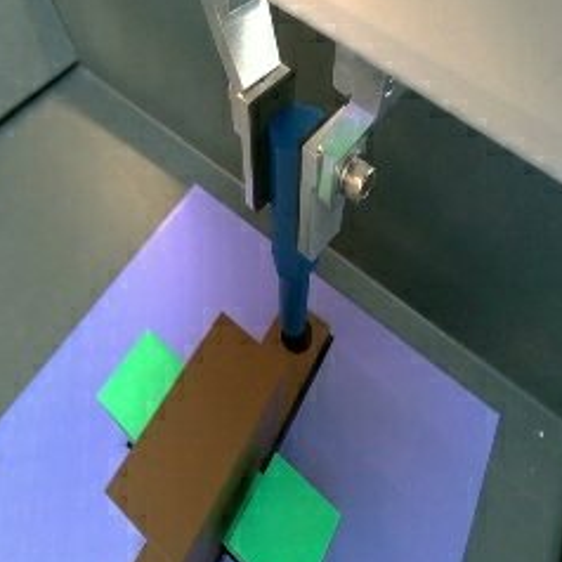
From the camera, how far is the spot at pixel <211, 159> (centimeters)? I'd estimate 35.6 cm.
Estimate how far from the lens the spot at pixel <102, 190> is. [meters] Depth: 0.334 m.
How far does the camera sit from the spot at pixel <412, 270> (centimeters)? That's 29.4 cm.
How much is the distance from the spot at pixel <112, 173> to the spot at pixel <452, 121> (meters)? Somewhere around 0.288 m.
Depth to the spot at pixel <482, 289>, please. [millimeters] About 269 mm from the camera.
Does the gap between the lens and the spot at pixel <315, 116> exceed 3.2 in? yes
